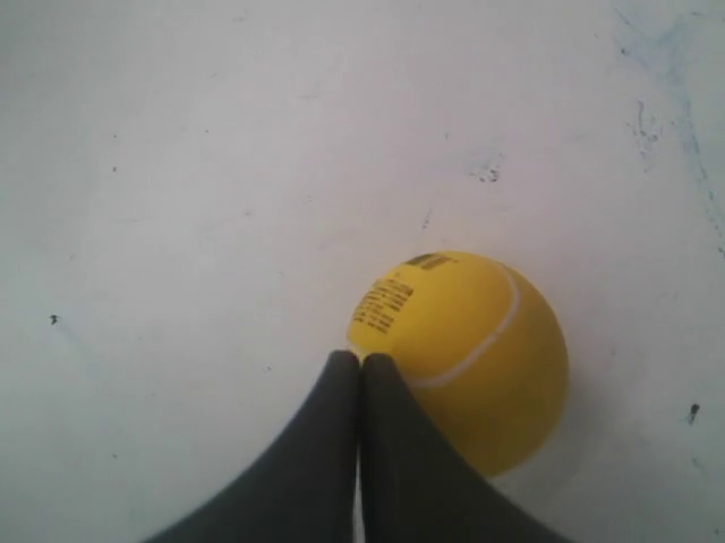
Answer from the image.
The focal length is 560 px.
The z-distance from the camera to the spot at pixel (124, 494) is twenty centimetres.
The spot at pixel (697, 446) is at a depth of seventeen centimetres.
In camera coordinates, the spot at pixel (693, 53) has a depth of eighteen centimetres.
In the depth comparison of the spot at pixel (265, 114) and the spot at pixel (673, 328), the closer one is the spot at pixel (673, 328).
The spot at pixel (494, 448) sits thirteen centimetres from the camera.
